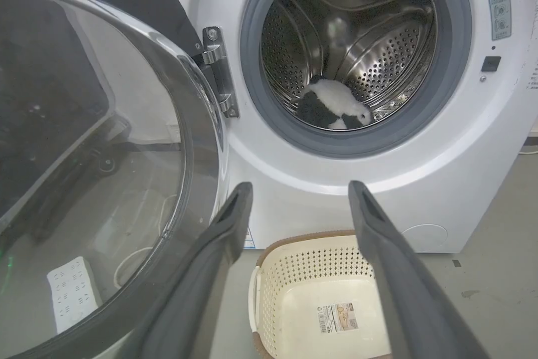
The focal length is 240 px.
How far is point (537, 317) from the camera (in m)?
0.504
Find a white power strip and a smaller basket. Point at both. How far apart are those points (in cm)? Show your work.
White power strip: pixel (73, 290), depth ≈ 59.5 cm
Smaller basket: pixel (315, 312), depth ≈ 54.3 cm
Difference in the image plane ≈ 61.9 cm
Depth difference = 59.5 - 54.3 = 5.2 cm
Total distance = sqrt(difference in the image plane^2 + depth difference^2) = sqrt(61.9^2 + 5.2^2) = 62.1 cm
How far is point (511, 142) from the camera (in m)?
0.404
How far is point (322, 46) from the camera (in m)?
0.693
